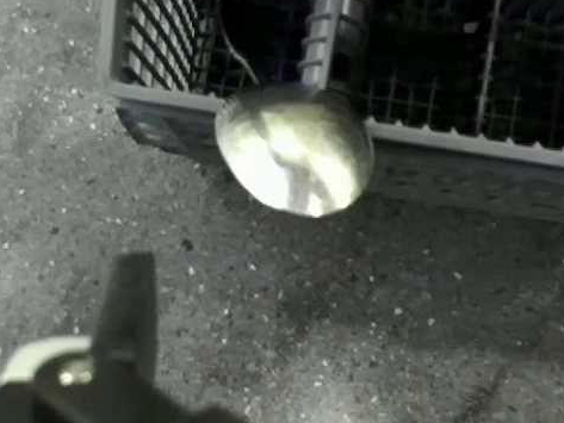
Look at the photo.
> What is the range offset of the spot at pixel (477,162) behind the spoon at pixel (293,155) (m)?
0.033
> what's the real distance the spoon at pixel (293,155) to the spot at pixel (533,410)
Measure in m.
0.182
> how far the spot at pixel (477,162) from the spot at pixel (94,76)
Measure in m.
0.183
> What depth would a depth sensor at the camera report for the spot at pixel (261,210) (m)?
0.348
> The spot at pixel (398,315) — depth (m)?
0.341
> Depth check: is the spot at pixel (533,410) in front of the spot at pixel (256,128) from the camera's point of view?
no
